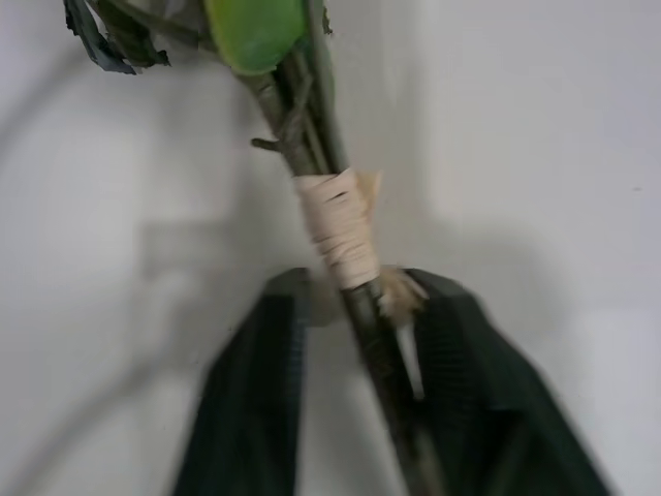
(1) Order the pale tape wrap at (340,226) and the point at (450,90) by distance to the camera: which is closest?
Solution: pale tape wrap at (340,226)
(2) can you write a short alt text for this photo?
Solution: a bundle of plant stems bound with pale tape sits between two dark gripper fingers over a white surface.
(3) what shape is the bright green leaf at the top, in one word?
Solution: oval
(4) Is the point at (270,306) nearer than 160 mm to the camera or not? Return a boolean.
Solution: True
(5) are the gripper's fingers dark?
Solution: yes, they're dark
